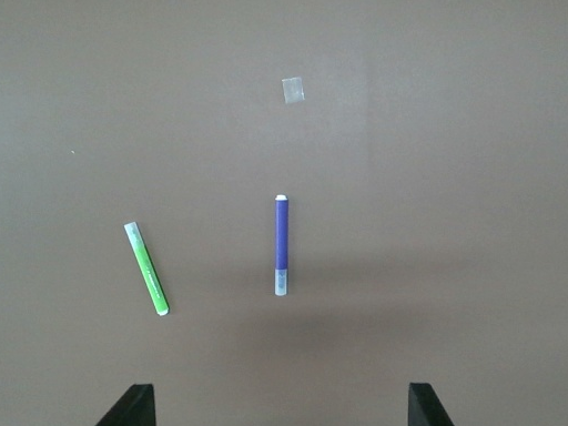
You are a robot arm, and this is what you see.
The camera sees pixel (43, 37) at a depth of 0.572m.
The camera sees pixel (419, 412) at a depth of 0.128m.
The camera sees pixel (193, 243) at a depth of 0.579m.
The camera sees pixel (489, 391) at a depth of 0.553m.
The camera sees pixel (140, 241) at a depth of 0.584m.
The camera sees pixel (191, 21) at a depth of 0.547m.
